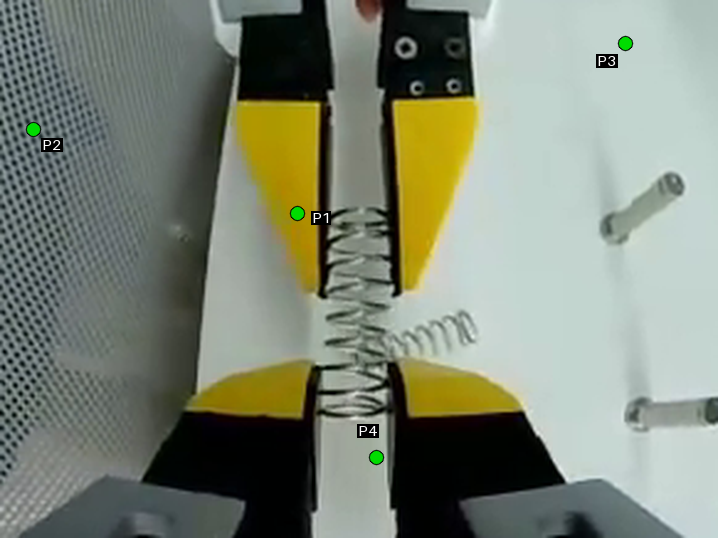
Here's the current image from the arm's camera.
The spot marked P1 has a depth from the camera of 12.0 cm.
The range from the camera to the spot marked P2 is 17.6 cm.
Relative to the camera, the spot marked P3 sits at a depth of 27.1 cm.
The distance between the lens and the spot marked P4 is 21.0 cm.
